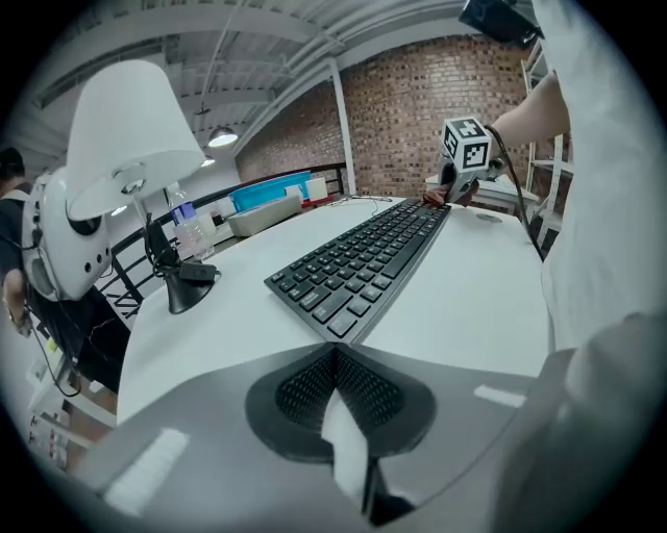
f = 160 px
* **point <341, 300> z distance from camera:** 5 in
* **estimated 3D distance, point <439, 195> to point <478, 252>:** 8 in
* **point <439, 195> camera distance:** 13 in
